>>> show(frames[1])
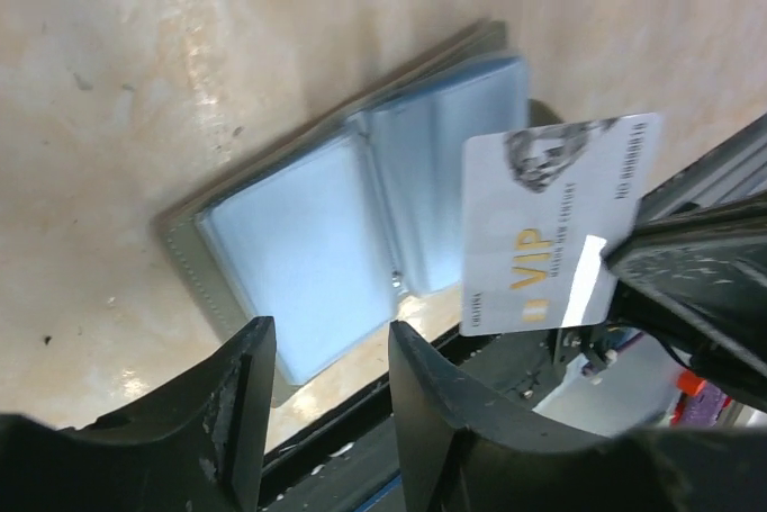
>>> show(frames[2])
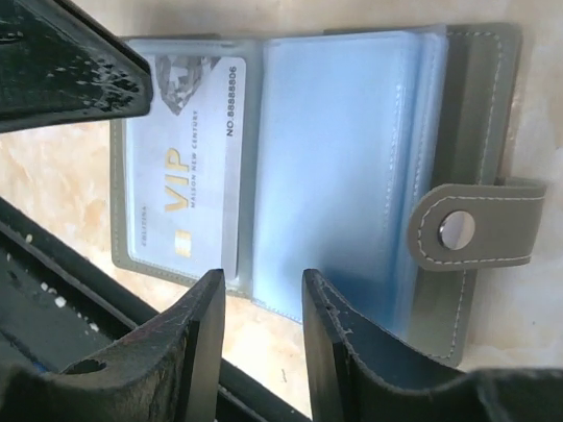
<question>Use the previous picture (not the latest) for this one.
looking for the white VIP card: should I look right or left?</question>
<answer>Right</answer>
